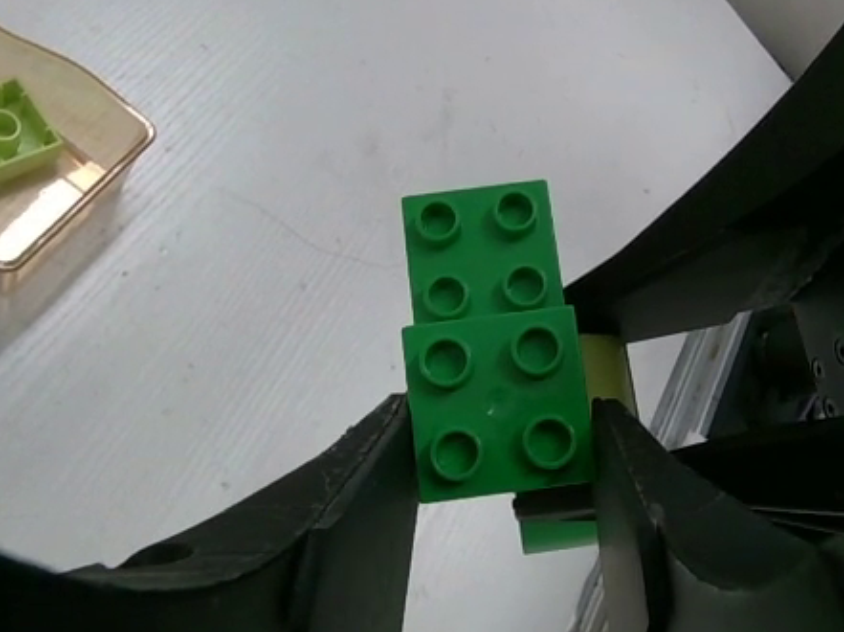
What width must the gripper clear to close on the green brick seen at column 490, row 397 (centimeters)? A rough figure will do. I'd say 3 cm.
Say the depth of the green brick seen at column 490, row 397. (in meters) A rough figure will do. About 0.13 m.
